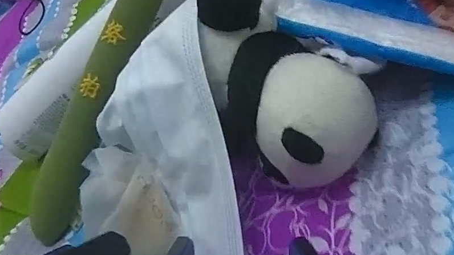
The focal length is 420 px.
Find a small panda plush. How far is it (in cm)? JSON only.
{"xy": [309, 116], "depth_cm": 16.5}
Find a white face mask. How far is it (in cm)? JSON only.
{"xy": [161, 110], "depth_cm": 20.5}
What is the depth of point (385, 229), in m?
0.170
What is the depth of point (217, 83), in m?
0.193
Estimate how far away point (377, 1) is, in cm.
18.4
